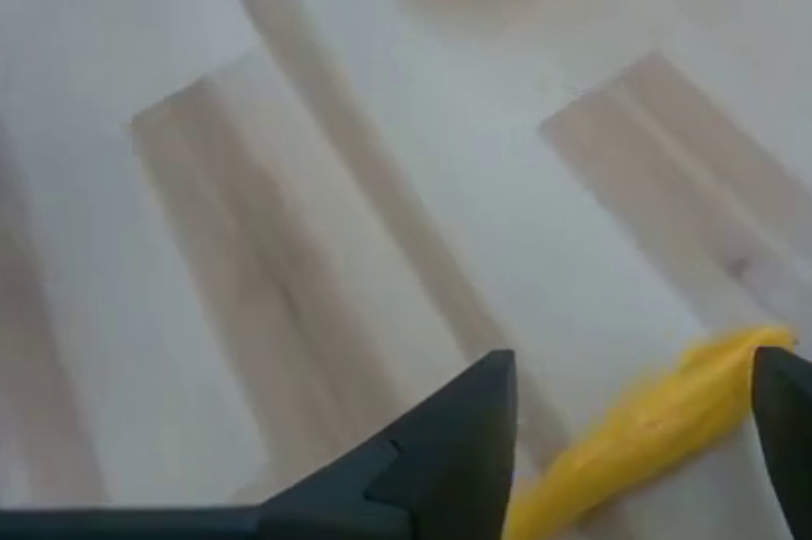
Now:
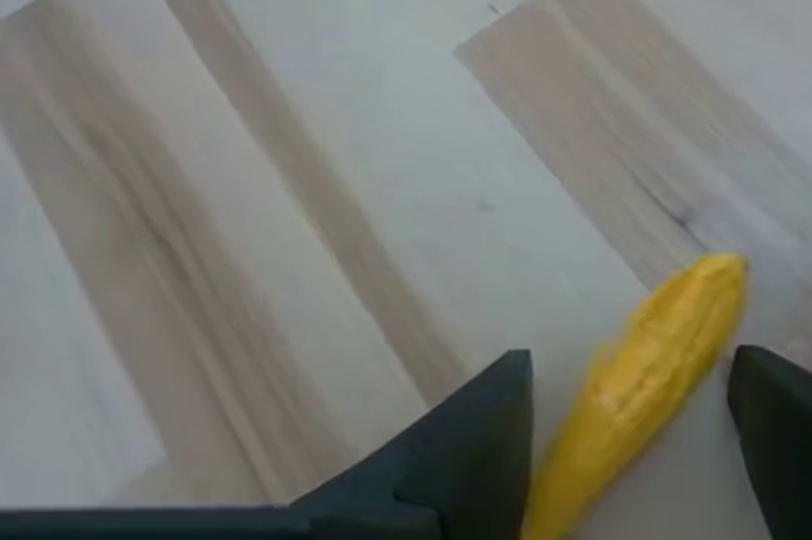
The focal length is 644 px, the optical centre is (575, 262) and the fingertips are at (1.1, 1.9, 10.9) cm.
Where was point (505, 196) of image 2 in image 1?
[576, 247]
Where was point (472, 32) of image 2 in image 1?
[551, 112]
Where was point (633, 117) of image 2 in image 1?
[693, 184]
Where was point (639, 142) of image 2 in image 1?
[698, 205]
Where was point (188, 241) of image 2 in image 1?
[301, 279]
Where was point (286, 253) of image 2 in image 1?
[387, 292]
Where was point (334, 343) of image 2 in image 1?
[424, 370]
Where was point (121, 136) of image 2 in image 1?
[252, 196]
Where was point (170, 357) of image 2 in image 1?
[281, 375]
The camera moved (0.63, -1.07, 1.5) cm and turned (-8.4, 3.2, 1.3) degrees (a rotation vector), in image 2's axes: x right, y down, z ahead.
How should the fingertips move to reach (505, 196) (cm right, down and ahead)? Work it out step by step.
In image 1: (576, 247)
Lens distortion: small
Corrected for the turn = (576, 247) rotated by (8.4, -3.2, -1.3) degrees = (538, 152)
Shift in y = 152 - 196 = -44 px
Pixels from centre = 152 - 262 = -110 px
Depth = (focal length * move down - pixels from centre * move ahead) / shift = (644 * (-1.07) - (-110) * 1.5) / (-44) = (-689.08 - (-165)) / (-44) = -524.08 / (-44) = 11.9 cm
Right of the camera = (x - centre x) * depth / focal length = (505 - 575) * 11.9 / 644 = -1.3 cm
Down from the camera = (y - centre y) * depth / focal length = (196 - 262) * 11.9 / 644 = -1.2 cm
From the fingertips = (right, down, depth) - fingertips = (-1.3, -1.2, 11.9) - (1.1, 1.9, 10.9) = (-2.4, -3.1, 1.0) cm
Between the fingers? no
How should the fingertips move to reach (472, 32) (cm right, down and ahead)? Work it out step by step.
In image 1: (551, 112)
Lens distortion: small
Corrected for the turn = (551, 112) rotated by (8.4, -3.2, -1.3) degrees = (508, 8)
Shift in x = 508 - 472 = 36 px
Pixels from centre = 508 - 575 = -67 px
Depth = (focal length * move right - pixels from centre * move ahead) / shift = (644 * 0.63 - (-67) * 1.5) / 36 = (405.72 - (-100.5)) / 36 = 506.22 / 36 = 14.1 cm
Right of the camera = (x - centre x) * depth / focal length = (472 - 575) * 14.1 / 644 = -2.3 cm
Down from the camera = (y - centre y) * depth / focal length = (32 - 262) * 14.1 / 644 = -5.0 cm
From the fingertips = (right, down, depth) - fingertips = (-2.3, -5.0, 14.1) - (1.1, 1.9, 10.9) = (-3.4, -6.9, 3.2) cm
Between the fingers? no
